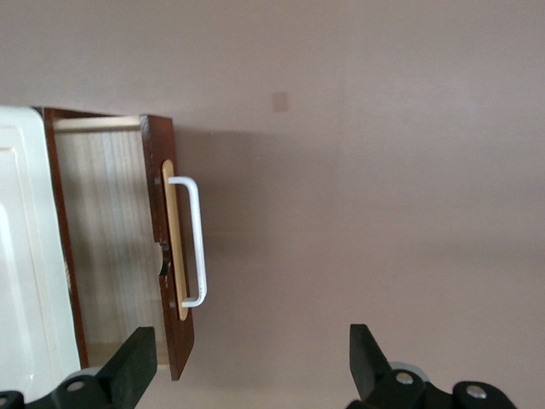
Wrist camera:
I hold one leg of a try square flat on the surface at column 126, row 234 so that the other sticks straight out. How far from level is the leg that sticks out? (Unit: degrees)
~81 deg.
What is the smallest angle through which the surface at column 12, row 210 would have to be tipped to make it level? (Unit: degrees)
~89 deg.
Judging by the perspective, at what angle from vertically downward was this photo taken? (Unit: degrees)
~13 deg.
